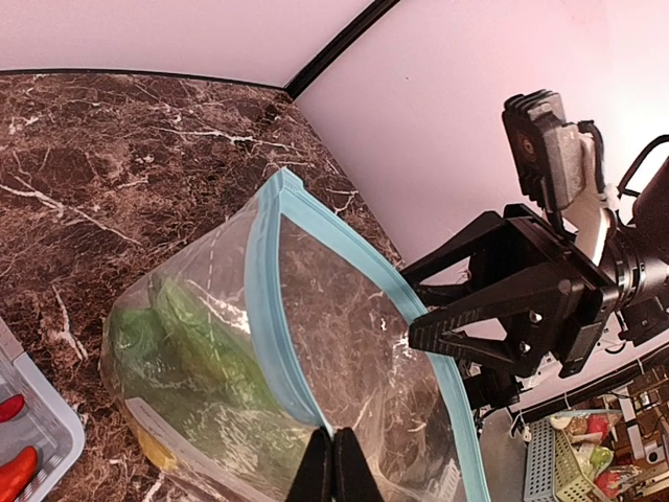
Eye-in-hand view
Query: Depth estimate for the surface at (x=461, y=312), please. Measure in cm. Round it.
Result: Approx. 16 centimeters.
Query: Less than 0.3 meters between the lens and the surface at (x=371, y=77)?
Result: No.
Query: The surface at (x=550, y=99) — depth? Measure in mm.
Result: Approx. 124 millimeters.
